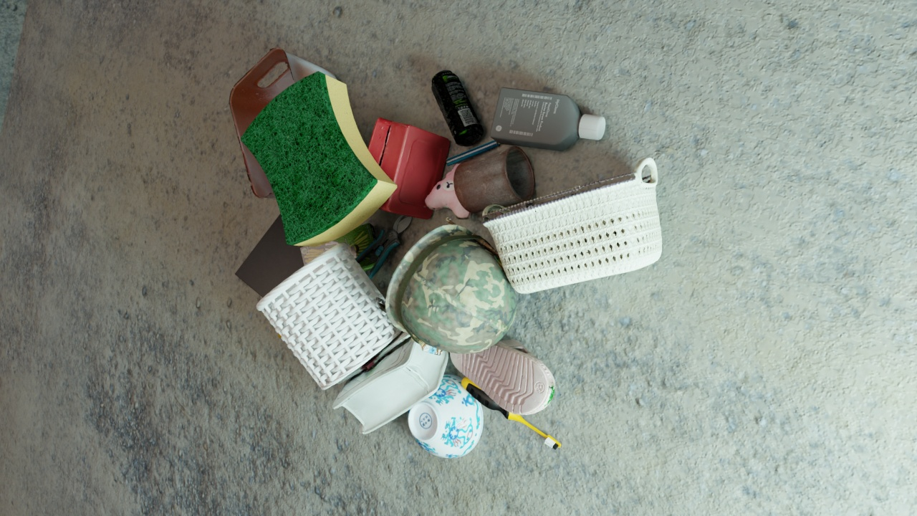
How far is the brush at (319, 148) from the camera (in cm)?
111.5
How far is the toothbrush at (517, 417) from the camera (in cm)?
106.7
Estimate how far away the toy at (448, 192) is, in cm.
113.9
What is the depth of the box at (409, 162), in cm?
115.8
